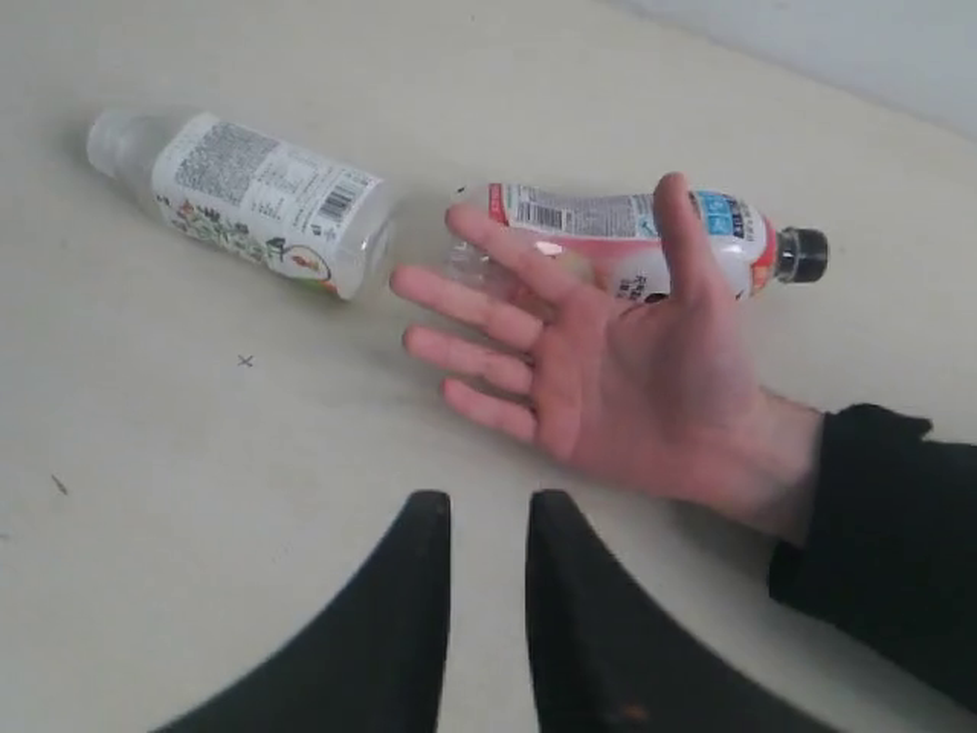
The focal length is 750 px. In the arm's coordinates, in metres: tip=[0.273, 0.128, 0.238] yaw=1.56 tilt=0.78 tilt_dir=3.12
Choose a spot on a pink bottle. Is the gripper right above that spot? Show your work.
Pink bottle: pixel (580, 211)
Spot straight below the gripper: (464, 629)
Offset right in the image ≈ 0.057 m
Offset up in the image ≈ 0.206 m
Image right, in the arm's axes = (cos(yaw), sin(yaw)) = (cos(1.56), sin(1.56)) = (0.011, 1.000)
Image up, in the arm's axes = (-sin(yaw), cos(yaw)) = (-1.000, 0.011)
Move = offset right × image right + offset up × image up = 0.057 × (0.011, 1.000) + 0.206 × (-1.000, 0.011) = (-0.205, 0.059) m
Target = tip + move = (0.273, 0.128) + (-0.205, 0.059) = (0.068, 0.187) m
Length of the move = √((-0.205)² + 0.059²) = 0.213 m
Lined up (within 0.02 m)? 0.213 ≥ 0.02, so no
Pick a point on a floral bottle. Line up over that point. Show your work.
Floral bottle: pixel (267, 199)
Spot straight below the gripper: (464, 629)
Offset right in the image ≈ -0.107 m
Offset up in the image ≈ 0.203 m
Image right, in the arm's axes = (cos(yaw), sin(yaw)) = (cos(1.56), sin(1.56)) = (0.011, 1.000)
Image up, in the arm's axes = (-sin(yaw), cos(yaw)) = (-1.000, 0.011)
Move = offset right × image right + offset up × image up = -0.107 × (0.011, 1.000) + 0.203 × (-1.000, 0.011) = (-0.204, -0.105) m
Target = tip + move = (0.273, 0.128) + (-0.204, -0.105) = (0.069, 0.023) m
Length of the move = √((-0.204)² + (-0.105)²) = 0.229 m
Lined up to begin with (within 0.02 m)? 0.229 ≥ 0.02, so no
